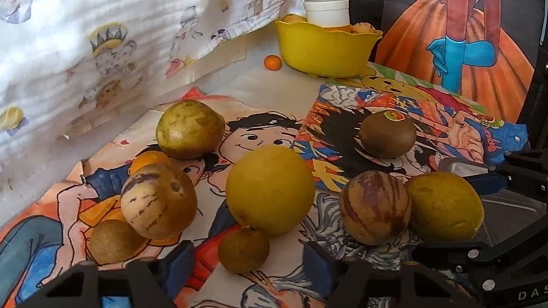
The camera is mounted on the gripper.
> With equal real widths, which would appear narrower in the image: the round yellow fruit @ <270, 186> or the small orange fruit @ <272, 62>? Return JSON.
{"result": "the small orange fruit"}
> A rope from the camera is just long enough to reach the round yellow fruit @ <270, 186>. Would it reach the small orange fruit @ <272, 62> too? Return JSON.
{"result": "no"}
> With y growing downward, would a filter keeping objects whose y is greater than the y of the round yellow fruit @ <270, 186> keep the small orange fruit @ <272, 62>? Return JSON.
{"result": "no"}
